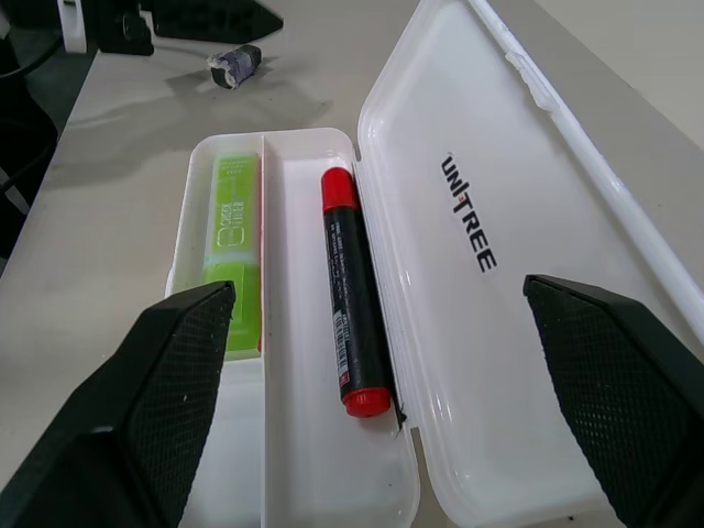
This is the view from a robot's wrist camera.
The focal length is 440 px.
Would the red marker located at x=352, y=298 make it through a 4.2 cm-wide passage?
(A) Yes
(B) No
(A)
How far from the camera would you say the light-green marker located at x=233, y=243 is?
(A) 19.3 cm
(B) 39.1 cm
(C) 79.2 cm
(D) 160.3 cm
(A)
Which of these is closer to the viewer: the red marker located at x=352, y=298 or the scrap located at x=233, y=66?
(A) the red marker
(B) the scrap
(A)
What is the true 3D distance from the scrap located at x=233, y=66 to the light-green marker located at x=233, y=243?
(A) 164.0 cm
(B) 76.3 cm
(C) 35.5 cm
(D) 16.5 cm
(D)
